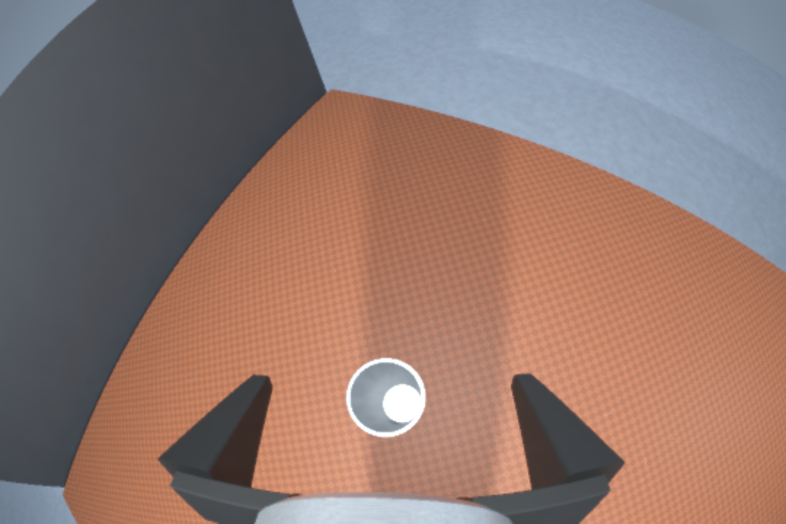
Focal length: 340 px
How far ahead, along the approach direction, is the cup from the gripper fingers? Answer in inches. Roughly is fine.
8 in

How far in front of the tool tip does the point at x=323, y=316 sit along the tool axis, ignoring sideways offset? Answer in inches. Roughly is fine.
11 in

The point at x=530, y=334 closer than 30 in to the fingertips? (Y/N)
Y

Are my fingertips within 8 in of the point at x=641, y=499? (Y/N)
N

